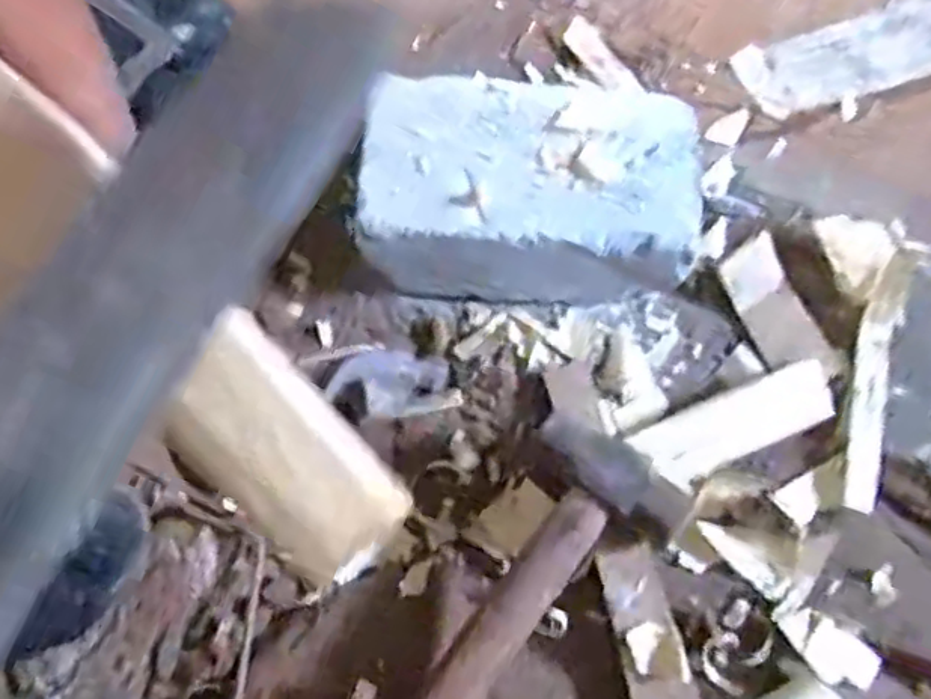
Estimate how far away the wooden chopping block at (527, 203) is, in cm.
54.3
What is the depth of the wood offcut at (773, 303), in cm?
54.6
